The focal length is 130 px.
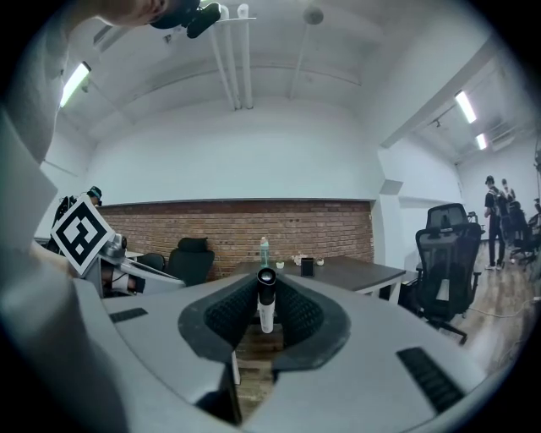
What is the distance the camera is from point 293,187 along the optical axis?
1.342 m

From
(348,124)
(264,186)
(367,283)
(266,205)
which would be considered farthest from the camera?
(348,124)

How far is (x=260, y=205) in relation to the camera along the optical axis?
1439 millimetres

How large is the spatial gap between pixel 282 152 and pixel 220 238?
4.004 ft

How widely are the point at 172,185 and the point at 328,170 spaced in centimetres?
185.6

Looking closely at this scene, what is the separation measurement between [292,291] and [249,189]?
1288mm

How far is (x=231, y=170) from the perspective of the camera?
1.339 m

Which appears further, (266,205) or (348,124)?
(348,124)

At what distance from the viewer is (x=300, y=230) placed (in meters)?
1.411

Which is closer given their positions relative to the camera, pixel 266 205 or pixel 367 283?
pixel 367 283

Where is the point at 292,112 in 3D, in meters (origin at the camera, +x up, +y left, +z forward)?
(1.421, -0.335, 1.519)

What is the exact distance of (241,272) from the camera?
952 millimetres

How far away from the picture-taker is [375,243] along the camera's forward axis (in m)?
1.371

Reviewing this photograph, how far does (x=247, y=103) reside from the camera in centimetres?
144.1

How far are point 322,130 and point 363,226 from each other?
140.2 centimetres

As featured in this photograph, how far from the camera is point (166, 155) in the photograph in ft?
4.393

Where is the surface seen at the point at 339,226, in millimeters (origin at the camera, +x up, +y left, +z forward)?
(-157, -854, 1436)

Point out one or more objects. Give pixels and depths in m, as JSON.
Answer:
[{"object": "marker", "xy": [266, 299], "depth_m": 0.105}]
